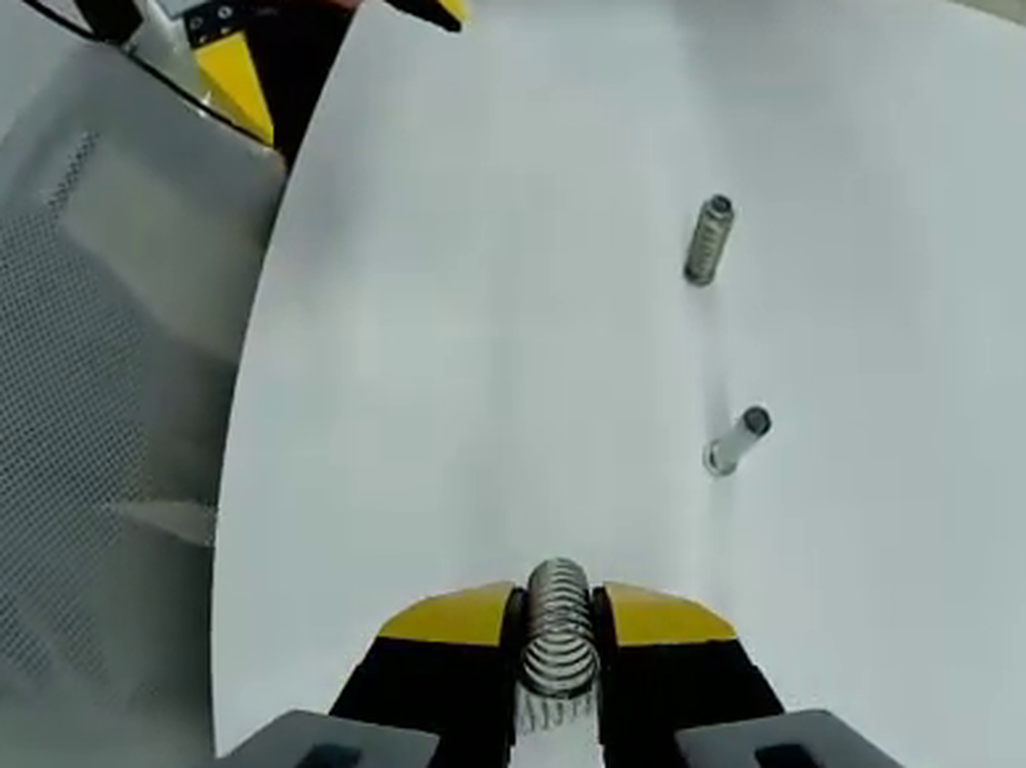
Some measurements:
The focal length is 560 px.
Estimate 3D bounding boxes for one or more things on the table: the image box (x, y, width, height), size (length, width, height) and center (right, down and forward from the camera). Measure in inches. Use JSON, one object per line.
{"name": "silver metal cylinder", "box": [705, 405, 66, 71], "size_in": [0.5, 0.5, 2.3], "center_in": [3.5, 1.0, 8.3]}
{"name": "silver metal cylinder", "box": [684, 195, 50, 92], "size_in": [0.6, 0.6, 2.3], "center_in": [3.6, -2.5, 9.7]}

